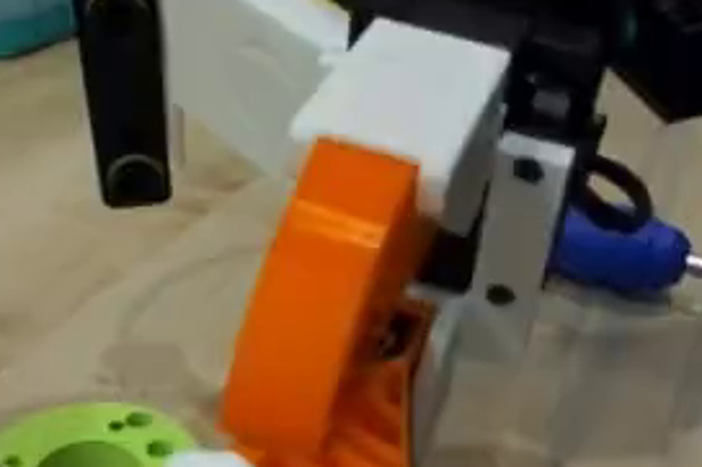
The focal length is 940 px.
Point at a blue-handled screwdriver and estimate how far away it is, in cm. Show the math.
Pixel: (636, 264)
Opposite edges: (638, 292), (645, 225)
Apparent size = sqrt((645 - 638)**2 + (292 - 225)**2) = 67 px
Physical size ~ 3.8 cm
Depth = focal length * physical size / apparent size = 940 * 3.8 / 67 = 53.3 cm
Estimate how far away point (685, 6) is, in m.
0.27
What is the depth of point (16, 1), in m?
0.69
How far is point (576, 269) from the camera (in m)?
0.53
